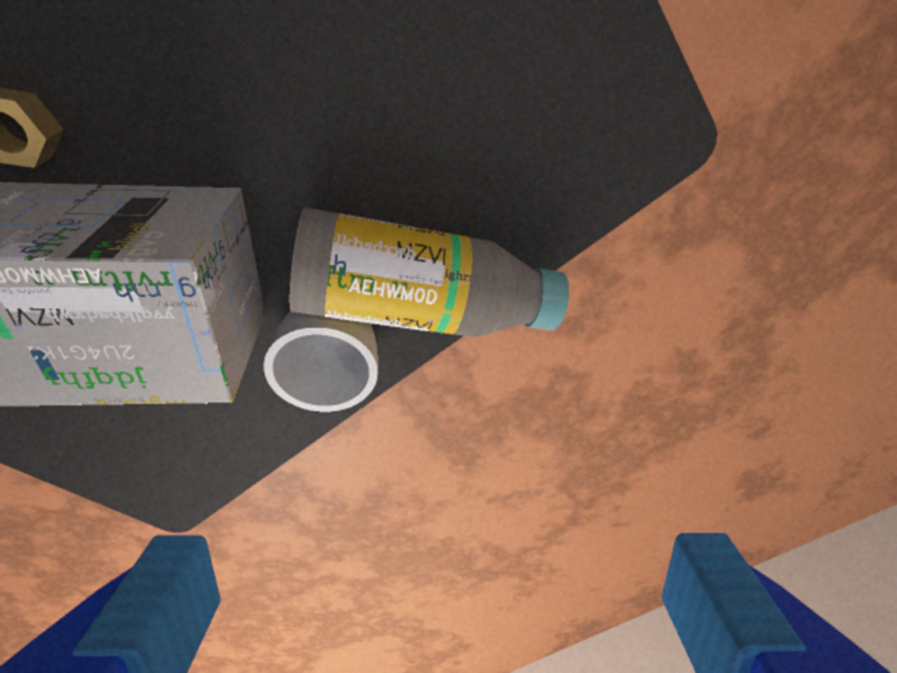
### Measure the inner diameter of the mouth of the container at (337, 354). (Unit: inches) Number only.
2

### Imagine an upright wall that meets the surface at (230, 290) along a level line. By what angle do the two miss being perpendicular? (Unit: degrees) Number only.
90

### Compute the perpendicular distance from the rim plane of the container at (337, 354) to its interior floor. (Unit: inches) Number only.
1

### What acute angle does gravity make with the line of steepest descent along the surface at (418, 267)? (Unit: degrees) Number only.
47

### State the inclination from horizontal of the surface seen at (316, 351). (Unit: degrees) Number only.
0

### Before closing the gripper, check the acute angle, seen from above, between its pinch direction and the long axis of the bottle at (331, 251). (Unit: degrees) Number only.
13

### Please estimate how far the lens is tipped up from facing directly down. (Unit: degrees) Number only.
37

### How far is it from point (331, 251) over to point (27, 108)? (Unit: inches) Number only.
5

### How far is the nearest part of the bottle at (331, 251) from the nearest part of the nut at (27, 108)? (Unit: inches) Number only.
4

